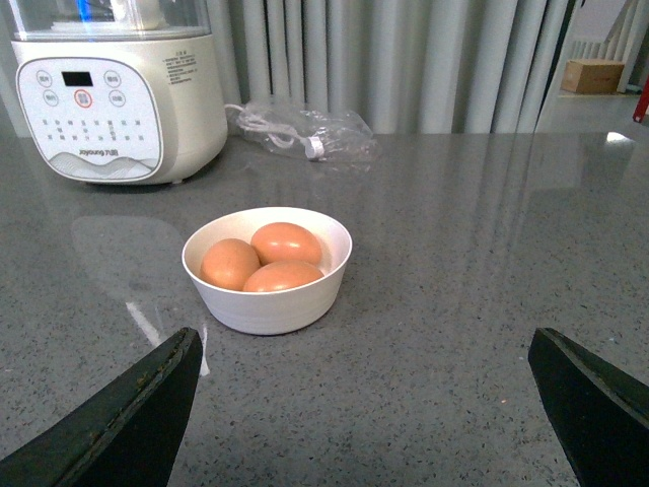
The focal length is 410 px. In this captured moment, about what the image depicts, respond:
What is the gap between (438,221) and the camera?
1.362 feet

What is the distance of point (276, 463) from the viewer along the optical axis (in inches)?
7.68

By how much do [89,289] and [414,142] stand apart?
1.688 feet

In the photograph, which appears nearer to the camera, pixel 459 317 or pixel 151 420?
pixel 151 420

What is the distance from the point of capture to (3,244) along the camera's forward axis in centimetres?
38.2

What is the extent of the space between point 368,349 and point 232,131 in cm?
53.3

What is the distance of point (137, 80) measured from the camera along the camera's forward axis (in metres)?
0.407

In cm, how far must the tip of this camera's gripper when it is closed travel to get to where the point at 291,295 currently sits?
14.3

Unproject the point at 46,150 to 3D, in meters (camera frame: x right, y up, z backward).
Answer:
(-0.314, 0.110, -0.449)

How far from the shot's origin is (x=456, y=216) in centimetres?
42.4

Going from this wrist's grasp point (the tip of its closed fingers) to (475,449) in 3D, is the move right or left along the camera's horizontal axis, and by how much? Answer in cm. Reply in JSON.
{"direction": "right", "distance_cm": 6.7}

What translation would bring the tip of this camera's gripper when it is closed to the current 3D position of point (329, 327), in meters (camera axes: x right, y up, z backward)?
(-0.005, -0.031, -0.177)

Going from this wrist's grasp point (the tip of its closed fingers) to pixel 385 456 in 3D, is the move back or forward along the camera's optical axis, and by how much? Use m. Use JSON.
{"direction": "forward", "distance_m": 0.097}

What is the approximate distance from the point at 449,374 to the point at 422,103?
23.14 inches

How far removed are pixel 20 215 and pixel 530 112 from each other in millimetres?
764

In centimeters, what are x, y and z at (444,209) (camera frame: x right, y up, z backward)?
(13.0, 4.3, -44.0)

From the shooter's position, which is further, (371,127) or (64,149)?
(371,127)

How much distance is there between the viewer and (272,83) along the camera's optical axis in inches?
27.11

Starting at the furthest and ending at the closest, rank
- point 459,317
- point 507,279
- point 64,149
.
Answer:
1. point 64,149
2. point 507,279
3. point 459,317

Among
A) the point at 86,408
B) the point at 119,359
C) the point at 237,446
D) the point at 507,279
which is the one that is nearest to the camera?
the point at 86,408

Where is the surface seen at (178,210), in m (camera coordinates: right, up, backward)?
(-0.160, 0.042, -0.439)

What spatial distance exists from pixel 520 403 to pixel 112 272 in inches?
12.48

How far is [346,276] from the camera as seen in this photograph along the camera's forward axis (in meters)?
0.330

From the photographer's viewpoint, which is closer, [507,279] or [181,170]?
[507,279]

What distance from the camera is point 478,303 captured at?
0.298 m

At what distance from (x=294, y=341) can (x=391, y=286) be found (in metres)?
0.094

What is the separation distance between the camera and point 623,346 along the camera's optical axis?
26.0 centimetres
